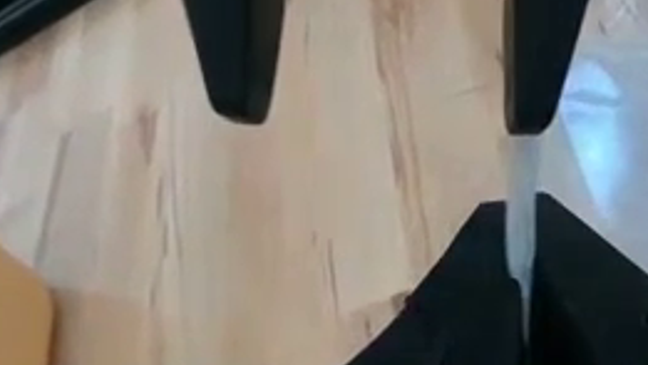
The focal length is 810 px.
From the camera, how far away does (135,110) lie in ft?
1.581

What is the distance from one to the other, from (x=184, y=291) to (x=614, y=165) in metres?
0.202

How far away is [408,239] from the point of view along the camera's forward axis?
0.321m

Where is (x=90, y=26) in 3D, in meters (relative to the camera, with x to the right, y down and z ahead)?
(-0.157, -0.108, 0.568)

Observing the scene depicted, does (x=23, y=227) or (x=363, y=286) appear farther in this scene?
(x=23, y=227)

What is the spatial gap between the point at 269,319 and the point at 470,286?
27.6cm

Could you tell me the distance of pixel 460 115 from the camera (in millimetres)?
335

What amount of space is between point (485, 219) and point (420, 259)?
222 mm

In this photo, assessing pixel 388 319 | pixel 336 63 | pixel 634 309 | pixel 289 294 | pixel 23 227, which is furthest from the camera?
pixel 23 227

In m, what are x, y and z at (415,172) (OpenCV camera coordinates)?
(0.039, -0.004, 0.335)

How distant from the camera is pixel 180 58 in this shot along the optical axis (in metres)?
0.483

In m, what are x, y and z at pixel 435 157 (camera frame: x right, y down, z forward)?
(0.047, -0.010, 0.333)

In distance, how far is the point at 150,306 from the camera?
0.392 m

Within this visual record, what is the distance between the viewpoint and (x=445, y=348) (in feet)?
0.213

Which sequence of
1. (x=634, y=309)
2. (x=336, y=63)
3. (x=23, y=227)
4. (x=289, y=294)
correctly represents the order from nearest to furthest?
(x=634, y=309) → (x=289, y=294) → (x=336, y=63) → (x=23, y=227)

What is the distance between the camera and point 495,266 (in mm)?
81

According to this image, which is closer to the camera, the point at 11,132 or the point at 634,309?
the point at 634,309

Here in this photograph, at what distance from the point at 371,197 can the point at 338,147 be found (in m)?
0.036

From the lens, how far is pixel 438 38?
36.6 cm

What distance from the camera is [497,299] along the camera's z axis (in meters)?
0.074

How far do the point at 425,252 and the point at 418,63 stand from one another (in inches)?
3.78

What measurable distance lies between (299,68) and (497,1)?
0.110m
